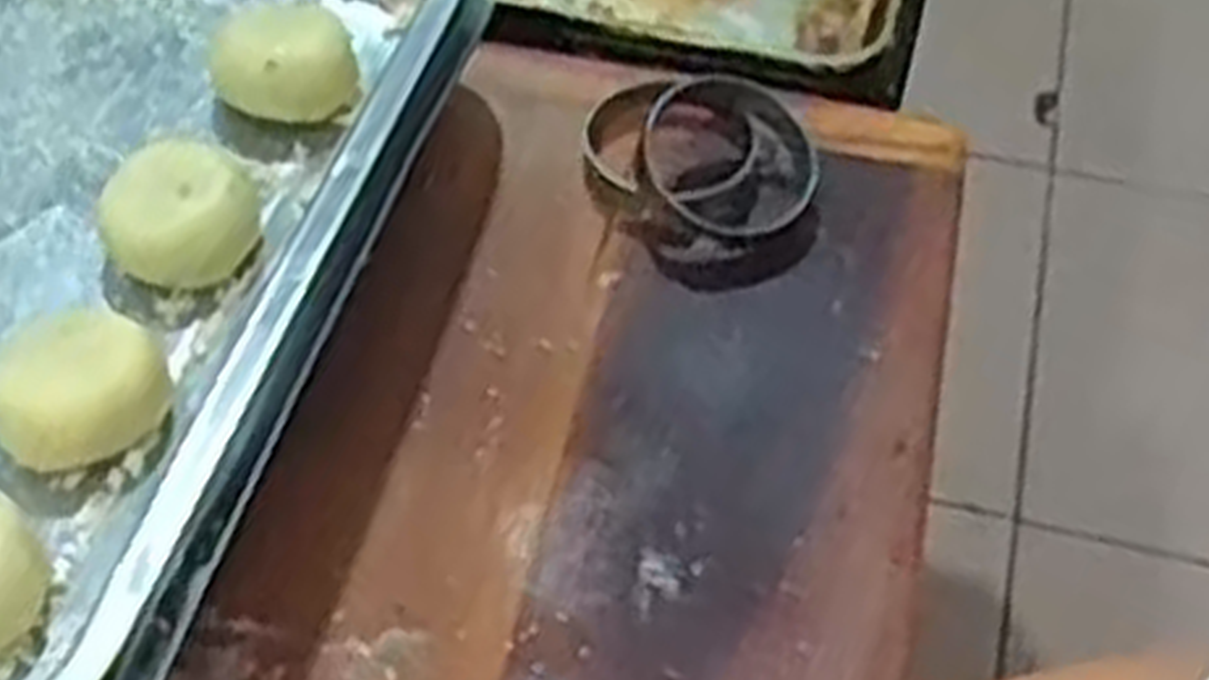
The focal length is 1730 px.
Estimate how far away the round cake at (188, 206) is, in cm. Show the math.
Edges: (96, 212), (260, 212)
True span ≈ 5.6 cm
Span in pixels = 260 - 96 = 164 px
Distance = focal length * true span / span in pixels = 1730 * 5.6 / 164 = 59.1 cm
